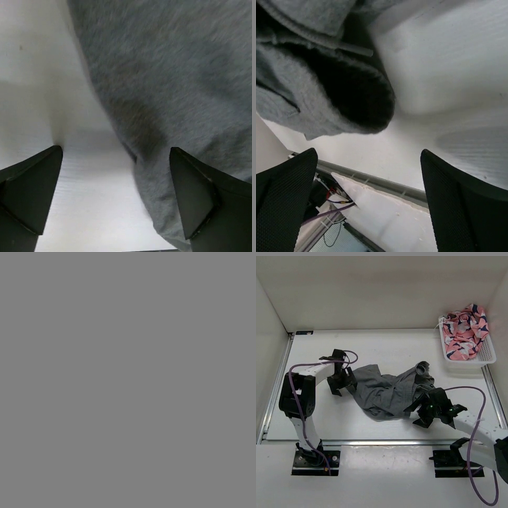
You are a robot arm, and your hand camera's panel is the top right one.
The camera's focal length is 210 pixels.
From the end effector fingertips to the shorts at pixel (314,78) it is 6.3 centimeters.
